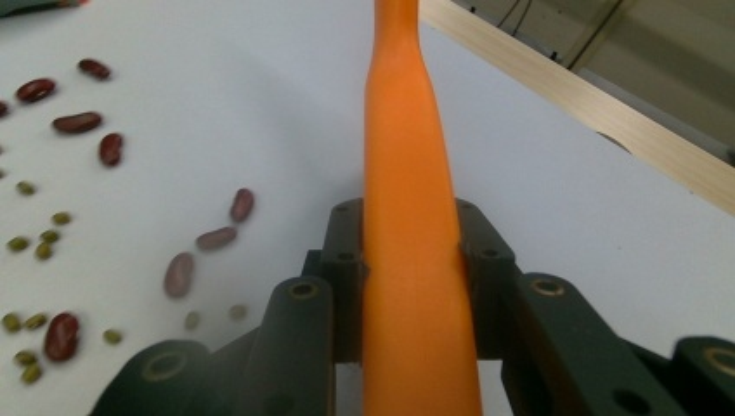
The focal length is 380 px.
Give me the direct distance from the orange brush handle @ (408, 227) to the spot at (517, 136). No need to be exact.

17 cm

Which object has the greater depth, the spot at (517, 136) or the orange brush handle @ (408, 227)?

The spot at (517, 136)

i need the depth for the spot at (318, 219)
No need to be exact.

16 cm

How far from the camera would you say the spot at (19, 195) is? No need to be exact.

14 cm

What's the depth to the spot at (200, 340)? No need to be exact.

12 cm

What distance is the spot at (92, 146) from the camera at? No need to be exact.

16 cm

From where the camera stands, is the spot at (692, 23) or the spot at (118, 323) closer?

The spot at (118, 323)

